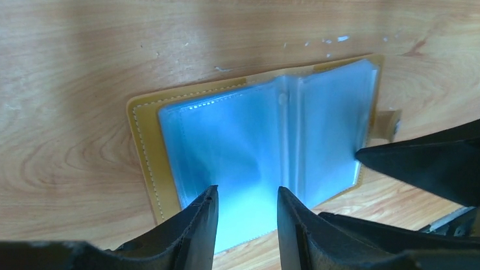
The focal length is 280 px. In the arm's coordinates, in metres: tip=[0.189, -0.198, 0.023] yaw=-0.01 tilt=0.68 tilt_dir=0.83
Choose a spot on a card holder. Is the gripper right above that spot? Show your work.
Card holder: at (259, 134)
Going straight down, the gripper lands at: (234, 179)
Offset right in the picture ≈ 0.015 m
Offset up in the picture ≈ 0.024 m
Picture right, in the arm's axes = (cos(yaw), sin(yaw)) = (cos(-0.01), sin(-0.01)) = (1.000, -0.010)
Picture up, in the arm's axes = (-sin(yaw), cos(yaw)) = (0.010, 1.000)
Move = offset right × picture right + offset up × picture up = 0.015 × (1.000, -0.010) + 0.024 × (0.010, 1.000) = (0.015, 0.024) m
Goal = tip + move = (0.189, -0.198) + (0.015, 0.024) = (0.204, -0.174) m
Distance to move = √(0.015² + 0.024²) = 0.028 m
Lined up (within 0.02 m)? 0.028 ≥ 0.02, so no
